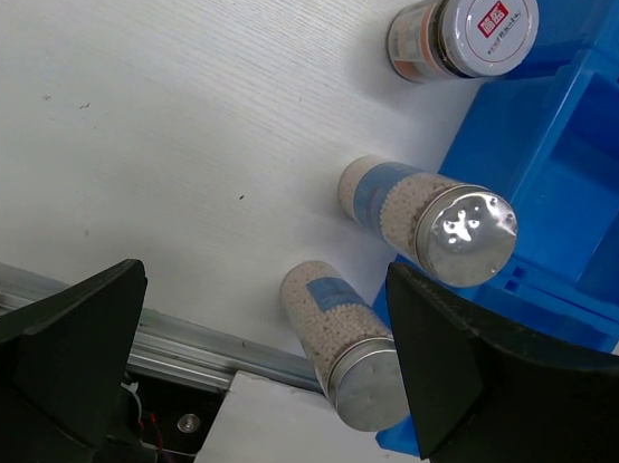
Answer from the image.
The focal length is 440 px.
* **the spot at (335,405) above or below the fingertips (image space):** below
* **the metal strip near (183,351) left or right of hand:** left
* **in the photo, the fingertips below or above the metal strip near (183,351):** above
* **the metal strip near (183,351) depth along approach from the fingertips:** 8cm
